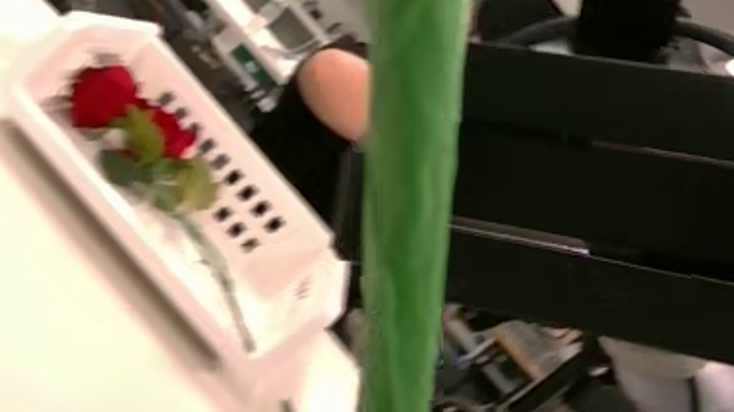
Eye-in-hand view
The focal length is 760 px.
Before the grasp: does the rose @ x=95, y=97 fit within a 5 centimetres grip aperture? No
